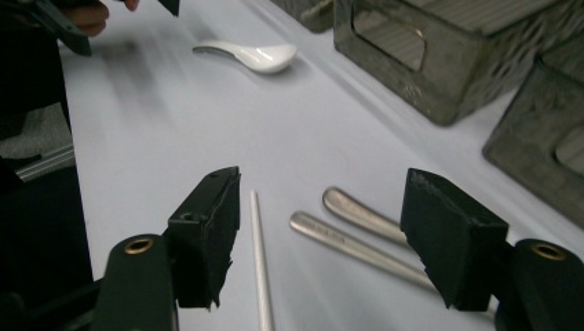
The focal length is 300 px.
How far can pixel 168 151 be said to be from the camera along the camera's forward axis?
0.823 feet

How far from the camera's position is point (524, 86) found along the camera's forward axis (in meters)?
0.165

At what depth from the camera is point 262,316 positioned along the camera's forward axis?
0.543ft

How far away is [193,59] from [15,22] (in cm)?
14.4

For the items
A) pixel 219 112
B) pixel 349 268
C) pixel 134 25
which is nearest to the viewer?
pixel 349 268

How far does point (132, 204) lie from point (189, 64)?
0.174m

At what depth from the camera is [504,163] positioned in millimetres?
198

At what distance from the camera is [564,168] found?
0.166 meters

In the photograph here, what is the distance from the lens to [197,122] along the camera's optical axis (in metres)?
0.268

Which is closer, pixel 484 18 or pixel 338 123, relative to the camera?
pixel 338 123

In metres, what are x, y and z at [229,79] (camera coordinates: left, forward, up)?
(0.063, 0.301, 0.087)

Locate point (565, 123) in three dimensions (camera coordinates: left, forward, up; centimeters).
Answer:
(-14.3, 15.5, 2.2)

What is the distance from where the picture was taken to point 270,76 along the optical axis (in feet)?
0.968

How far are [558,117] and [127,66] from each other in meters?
0.383

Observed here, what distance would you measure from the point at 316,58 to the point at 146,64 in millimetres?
191

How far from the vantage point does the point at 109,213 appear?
0.220 metres

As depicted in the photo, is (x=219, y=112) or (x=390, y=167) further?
(x=219, y=112)
